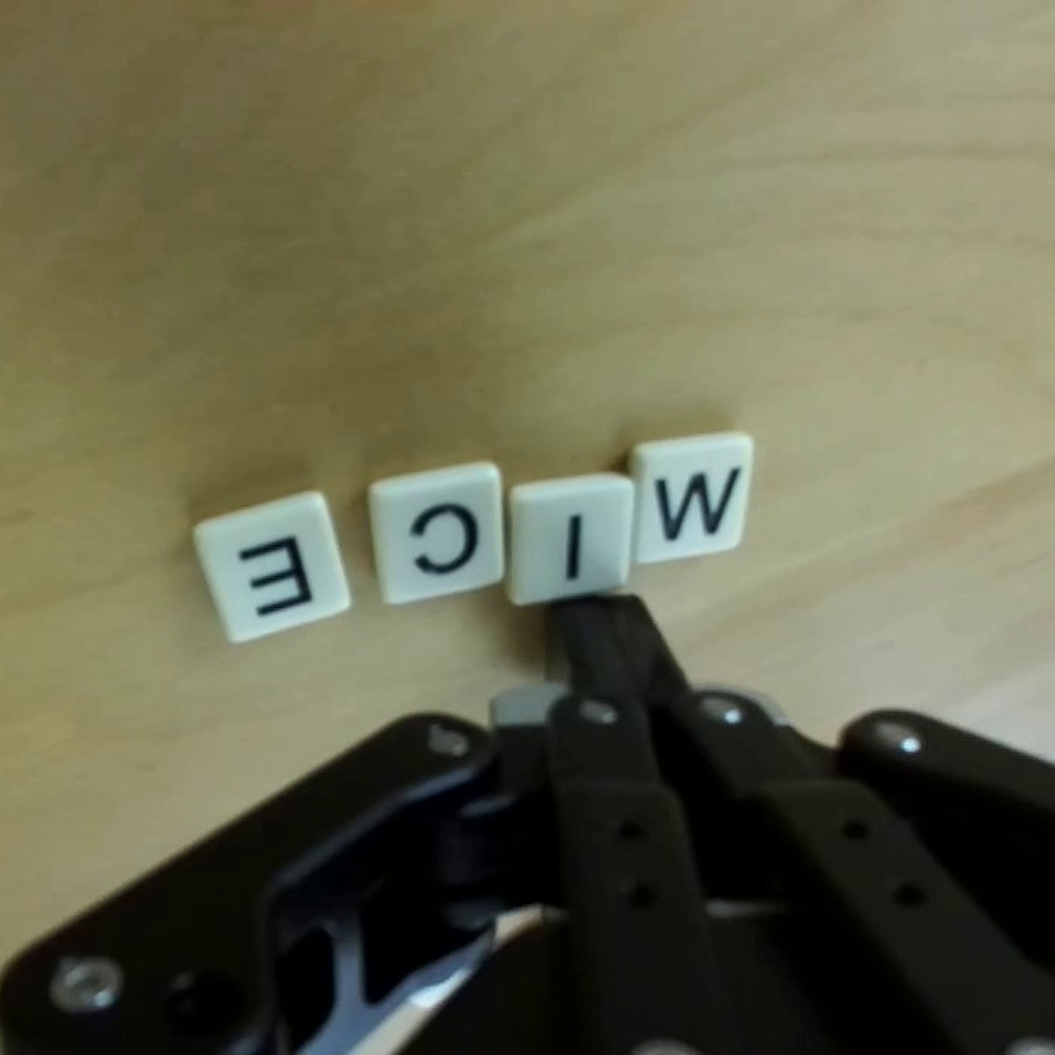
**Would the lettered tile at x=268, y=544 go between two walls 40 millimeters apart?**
yes

